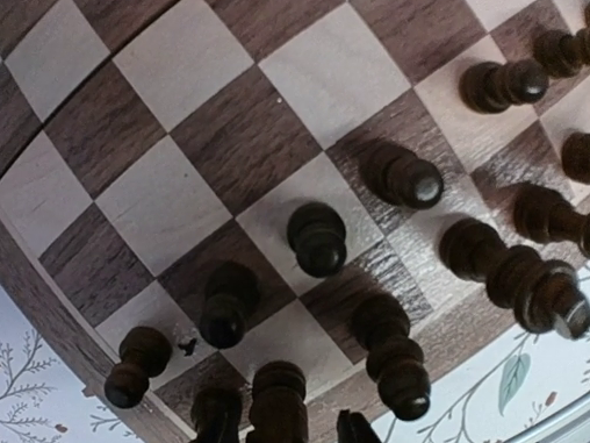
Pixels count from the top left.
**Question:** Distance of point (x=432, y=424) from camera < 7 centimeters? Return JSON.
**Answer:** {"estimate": false}

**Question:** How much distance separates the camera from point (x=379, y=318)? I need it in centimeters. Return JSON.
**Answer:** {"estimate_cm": 10.5}

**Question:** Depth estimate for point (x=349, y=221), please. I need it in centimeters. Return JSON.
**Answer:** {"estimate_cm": 10.9}

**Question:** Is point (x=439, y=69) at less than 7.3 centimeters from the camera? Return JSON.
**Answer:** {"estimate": false}

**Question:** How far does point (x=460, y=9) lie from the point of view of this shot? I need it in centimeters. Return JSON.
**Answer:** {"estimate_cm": 9.6}

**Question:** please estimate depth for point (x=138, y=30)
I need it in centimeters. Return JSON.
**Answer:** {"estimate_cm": 9.7}

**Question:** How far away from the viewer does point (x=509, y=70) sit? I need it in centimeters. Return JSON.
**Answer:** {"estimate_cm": 7.9}

